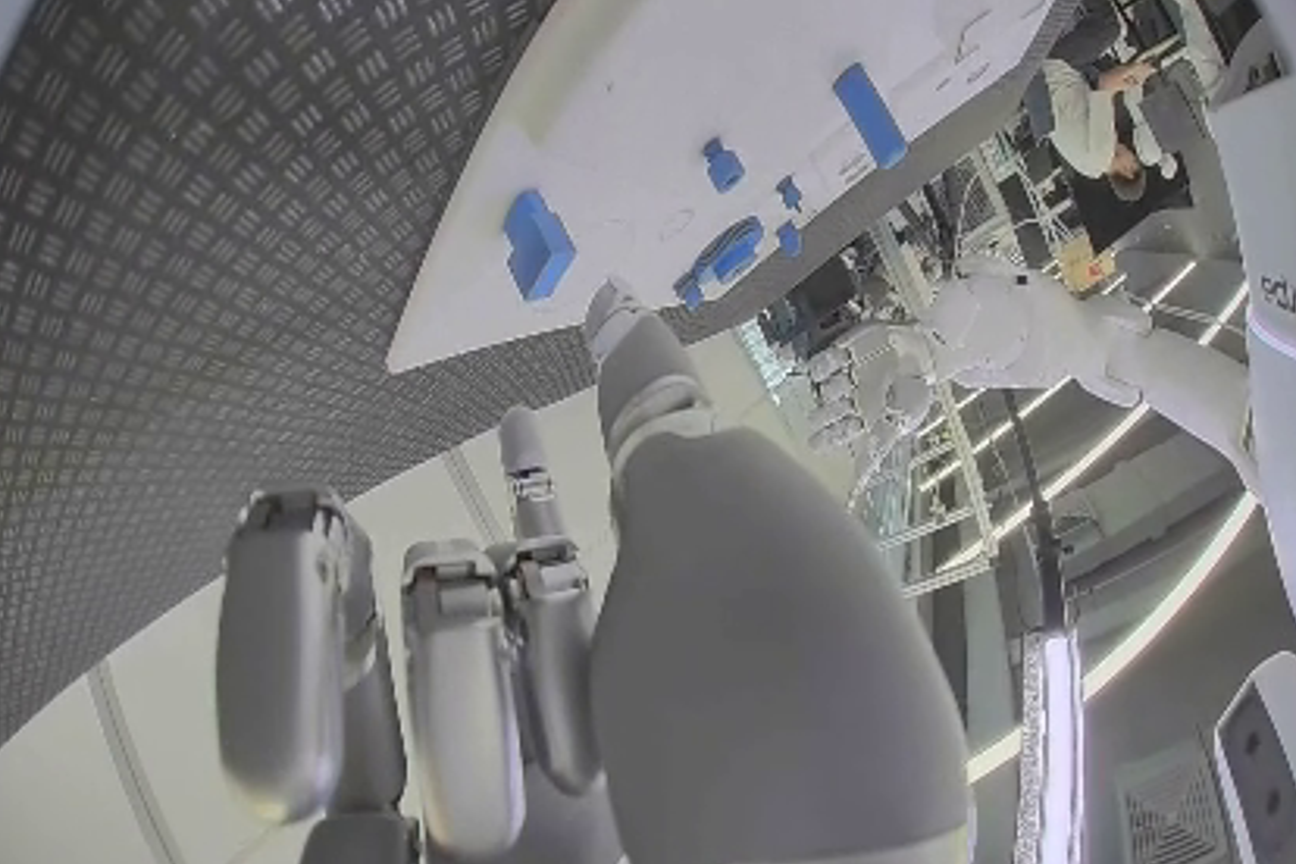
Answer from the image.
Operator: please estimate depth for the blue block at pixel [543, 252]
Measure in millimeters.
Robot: 126 millimeters
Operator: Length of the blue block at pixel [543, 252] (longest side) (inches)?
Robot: 1.1 inches
